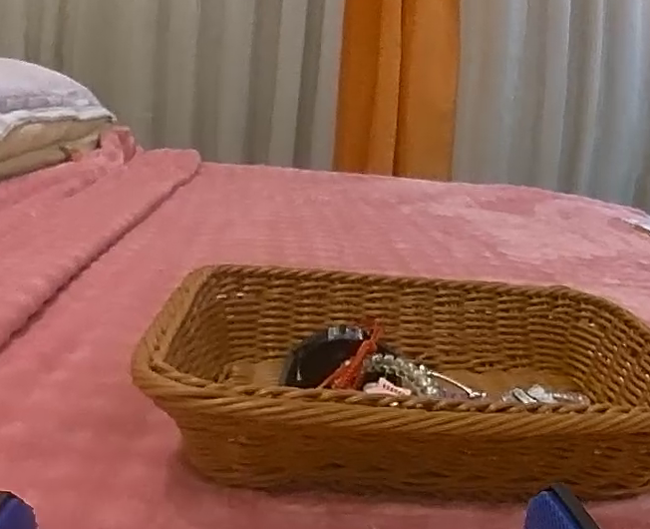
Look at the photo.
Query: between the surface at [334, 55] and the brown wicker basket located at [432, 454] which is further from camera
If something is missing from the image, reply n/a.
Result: surface at [334, 55]
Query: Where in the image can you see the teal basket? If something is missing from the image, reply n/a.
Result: n/a
